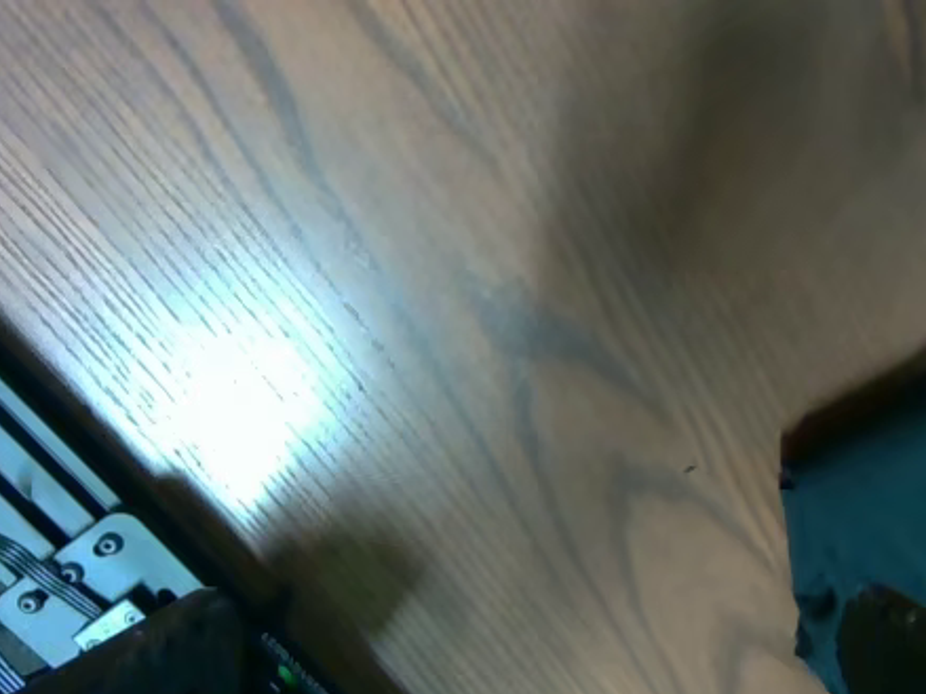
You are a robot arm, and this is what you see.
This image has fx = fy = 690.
Input: In which direction and by how much should the end effector translate sideways to align with the dark fabric at (924, 515)?
(A) right 0.17m
(B) left 0.17m
Output: A
Input: How much reach is still needed along the approach axis to get level with the dark fabric at (924, 515)?
(A) 0.18m
(B) 0.06m
(C) 0.11m
Output: A
